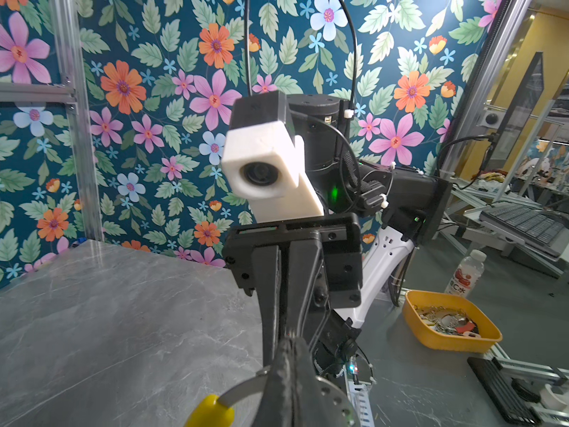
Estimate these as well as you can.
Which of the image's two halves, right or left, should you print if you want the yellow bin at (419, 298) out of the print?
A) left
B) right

A

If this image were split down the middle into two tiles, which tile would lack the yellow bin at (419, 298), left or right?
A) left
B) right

A

